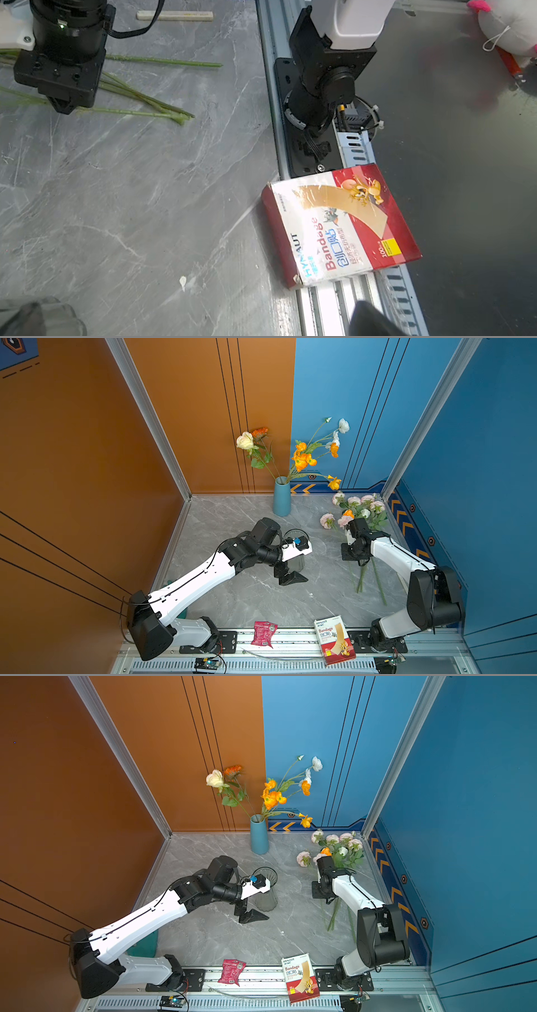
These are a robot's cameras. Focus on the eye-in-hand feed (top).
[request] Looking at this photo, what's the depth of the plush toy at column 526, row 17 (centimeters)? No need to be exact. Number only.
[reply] 59
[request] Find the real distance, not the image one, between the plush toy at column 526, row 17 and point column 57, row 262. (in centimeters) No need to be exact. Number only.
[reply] 76
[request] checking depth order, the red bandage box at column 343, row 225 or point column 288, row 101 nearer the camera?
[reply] red bandage box at column 343, row 225
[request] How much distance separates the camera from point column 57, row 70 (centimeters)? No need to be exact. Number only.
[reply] 23
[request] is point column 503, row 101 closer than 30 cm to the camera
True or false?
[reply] false
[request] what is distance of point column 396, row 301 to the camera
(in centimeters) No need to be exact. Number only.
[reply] 40
